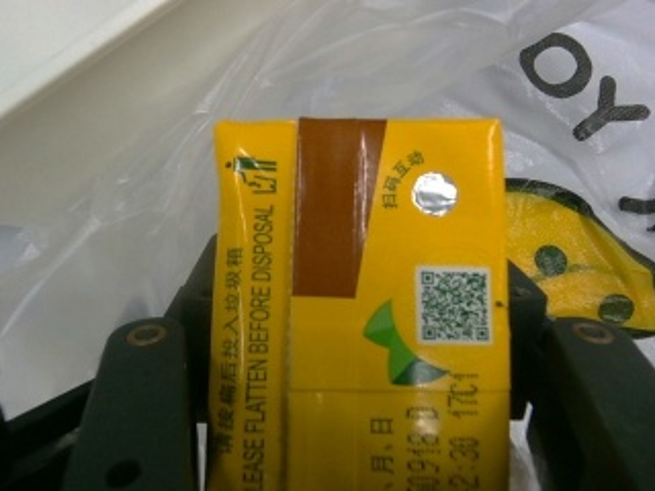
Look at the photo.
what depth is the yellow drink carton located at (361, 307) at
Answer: 73 millimeters
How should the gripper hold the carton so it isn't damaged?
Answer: Hold it gently by its sides, without squeezing hard enough to crush it.
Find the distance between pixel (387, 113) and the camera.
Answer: 177 millimeters
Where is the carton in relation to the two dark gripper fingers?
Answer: The carton is between the two dark gripper fingers.
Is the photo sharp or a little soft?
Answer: A little soft and grainy
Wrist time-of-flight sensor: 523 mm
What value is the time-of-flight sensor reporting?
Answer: 523 mm
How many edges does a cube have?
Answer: 12 edges
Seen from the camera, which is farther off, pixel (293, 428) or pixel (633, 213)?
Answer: pixel (633, 213)
